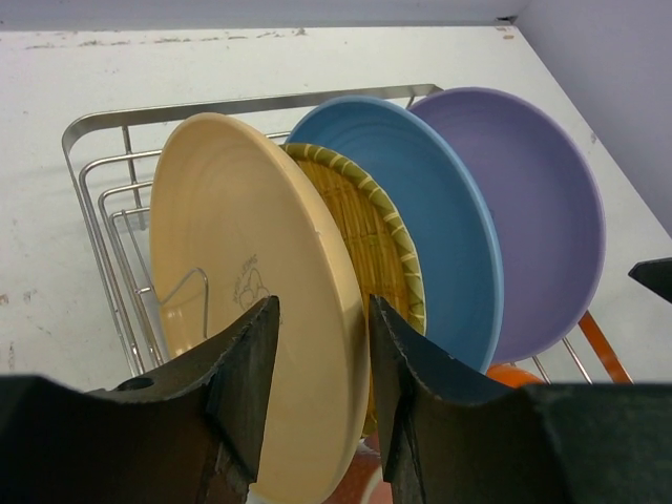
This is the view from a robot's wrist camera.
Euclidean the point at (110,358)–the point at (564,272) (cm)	30.5
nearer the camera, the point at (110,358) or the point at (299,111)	point at (110,358)
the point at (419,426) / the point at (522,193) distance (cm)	24.8
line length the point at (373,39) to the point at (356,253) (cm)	43.3
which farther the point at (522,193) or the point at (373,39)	point at (373,39)
